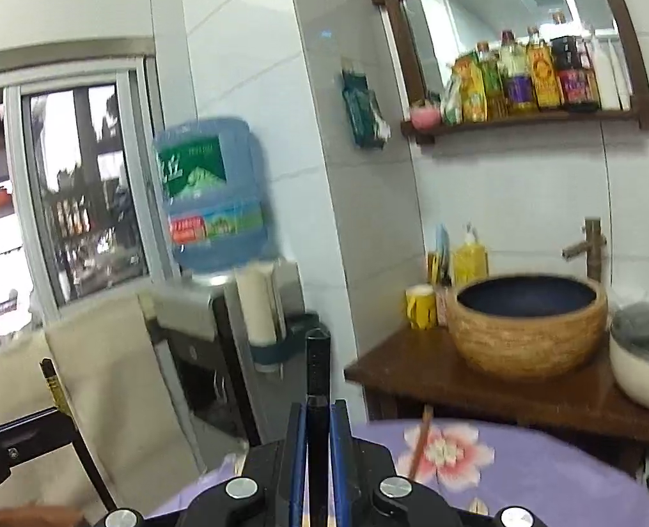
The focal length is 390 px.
distance from camera to the purple floral tablecloth at (545, 494)? Use a full sentence. Answer "missing" if you can't see it. The z-distance from the camera to the purple floral tablecloth at (545, 494) is 0.401 m.
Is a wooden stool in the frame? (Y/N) N
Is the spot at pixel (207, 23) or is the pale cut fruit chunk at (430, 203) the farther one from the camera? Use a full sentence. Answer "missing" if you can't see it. missing
